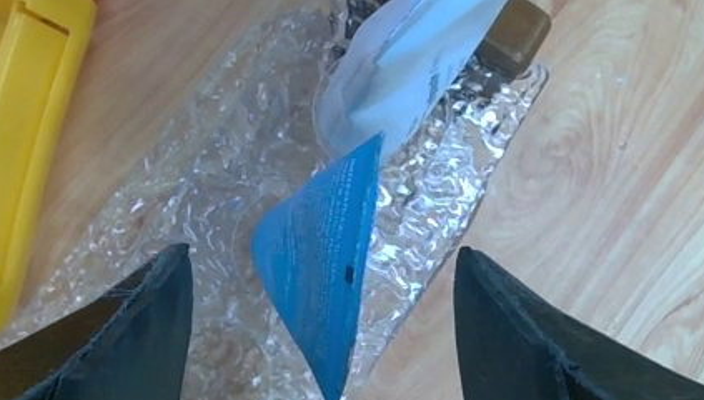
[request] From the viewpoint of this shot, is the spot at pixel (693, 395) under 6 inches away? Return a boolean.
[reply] True
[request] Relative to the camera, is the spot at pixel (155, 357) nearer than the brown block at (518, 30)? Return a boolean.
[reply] True
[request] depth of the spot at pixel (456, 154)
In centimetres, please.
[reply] Approx. 21.6 centimetres
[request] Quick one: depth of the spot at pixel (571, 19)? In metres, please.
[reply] Approx. 0.300 metres
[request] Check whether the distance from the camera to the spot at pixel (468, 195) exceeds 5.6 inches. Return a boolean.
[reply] True
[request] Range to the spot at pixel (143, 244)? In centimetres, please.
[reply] Approx. 27.1 centimetres
